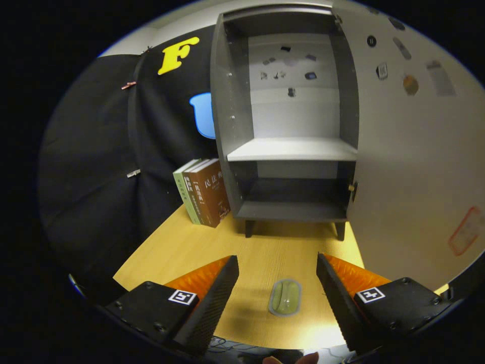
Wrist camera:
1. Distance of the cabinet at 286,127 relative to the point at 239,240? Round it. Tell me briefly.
Around 53 cm.
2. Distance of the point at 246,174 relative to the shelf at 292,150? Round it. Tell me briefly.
Around 25 cm.
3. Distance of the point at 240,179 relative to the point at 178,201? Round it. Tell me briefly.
Around 66 cm.
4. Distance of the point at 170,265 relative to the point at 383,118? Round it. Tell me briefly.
Around 75 cm.
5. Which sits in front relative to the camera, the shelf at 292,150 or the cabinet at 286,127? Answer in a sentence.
The shelf is nearer the lens.
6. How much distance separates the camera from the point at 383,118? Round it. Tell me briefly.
18 cm or so.
